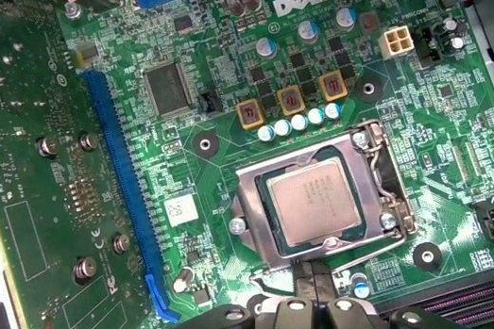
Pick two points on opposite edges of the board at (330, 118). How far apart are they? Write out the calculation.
Physical size ≈ 15.7 cm
Edge pixels: (144, 187), (484, 63)
Size in the image = sqrt((484 - 144)^2 + (187 - 63)^2) = 362 px
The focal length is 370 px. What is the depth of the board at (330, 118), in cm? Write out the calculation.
Distance from the camera = focal length * physical size / size in the image = 370 * 15.7 / 362 = 16.0 cm
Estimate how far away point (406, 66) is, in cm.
16.0
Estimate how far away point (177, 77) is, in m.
0.165
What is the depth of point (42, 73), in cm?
13.2
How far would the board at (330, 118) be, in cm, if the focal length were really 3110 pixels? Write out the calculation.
Distance from the camera = focal length * physical size / size in the image = 3110 * 15.7 / 362 = 134.9 cm
